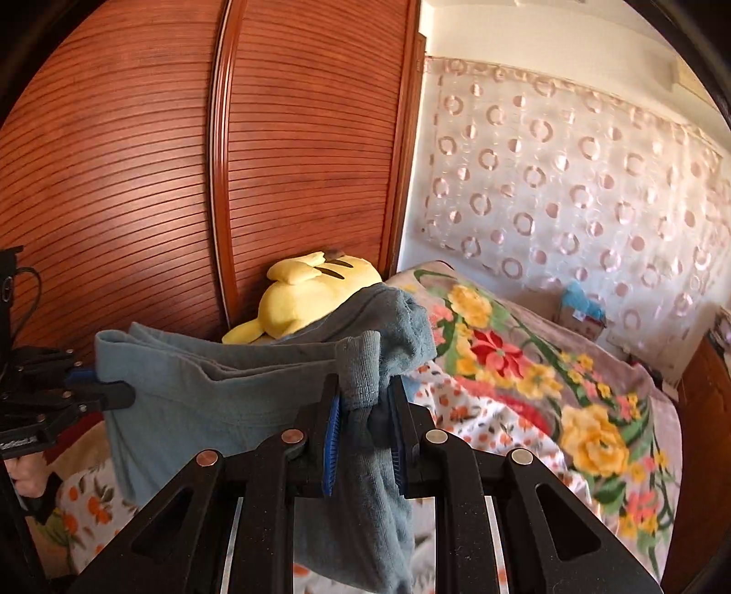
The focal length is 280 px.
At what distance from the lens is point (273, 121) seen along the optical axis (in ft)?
2.539

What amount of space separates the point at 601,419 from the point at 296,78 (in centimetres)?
145.6

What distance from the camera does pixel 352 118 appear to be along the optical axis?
103.1 cm

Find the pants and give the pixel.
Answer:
(219,402)

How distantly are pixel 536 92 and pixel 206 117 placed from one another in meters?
1.670

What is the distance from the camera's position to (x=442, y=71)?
53.06 inches

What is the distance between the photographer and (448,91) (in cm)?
139.9

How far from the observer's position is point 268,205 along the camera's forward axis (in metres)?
0.934

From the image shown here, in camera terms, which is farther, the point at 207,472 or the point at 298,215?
the point at 298,215

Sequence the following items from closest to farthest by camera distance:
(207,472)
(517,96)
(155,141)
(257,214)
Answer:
(207,472) → (155,141) → (257,214) → (517,96)

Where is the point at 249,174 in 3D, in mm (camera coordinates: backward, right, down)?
(-812, -355, -452)

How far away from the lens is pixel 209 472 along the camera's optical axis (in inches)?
2.41

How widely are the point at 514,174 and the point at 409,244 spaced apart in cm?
92.4

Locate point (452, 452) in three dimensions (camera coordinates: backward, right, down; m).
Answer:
(-0.068, 0.024, 0.035)

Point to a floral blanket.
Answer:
[548,365]

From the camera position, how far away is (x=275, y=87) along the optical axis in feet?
2.312

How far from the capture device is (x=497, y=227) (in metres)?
1.621

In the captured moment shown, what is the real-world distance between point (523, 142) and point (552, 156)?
189 millimetres

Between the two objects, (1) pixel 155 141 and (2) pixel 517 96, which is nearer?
(1) pixel 155 141

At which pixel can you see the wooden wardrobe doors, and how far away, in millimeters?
(182,160), 614 millimeters
